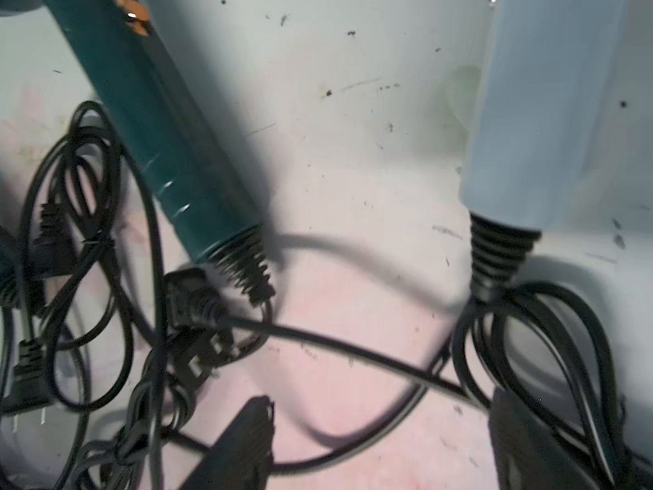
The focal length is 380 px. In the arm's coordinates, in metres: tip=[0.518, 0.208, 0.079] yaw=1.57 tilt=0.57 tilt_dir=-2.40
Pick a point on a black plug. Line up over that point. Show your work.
Black plug: at (27, 396)
Going straight down, the gripper lands at: (434, 322)
Offset right in the image ~ -0.251 m
Offset up in the image ~ -0.075 m
Image right, in the arm's axes = (cos(yaw), sin(yaw)) = (cos(1.57), sin(1.57)) = (0.001, 1.000)
Image up, in the arm's axes = (-sin(yaw), cos(yaw)) = (-1.000, 0.001)
Move = offset right * image right + offset up * image up = -0.251 * (0.001, 1.000) + (-0.075) * (-1.000, 0.001) = (0.075, -0.251) m
Target = tip + move = (0.518, 0.208) + (0.075, -0.251) = (0.593, -0.043) m
Length of the move = sqrt(0.075**2 + (-0.251)**2) = 0.262 m
Lined up before the move (within 0.02 m)? 0.262 >= 0.02, so no
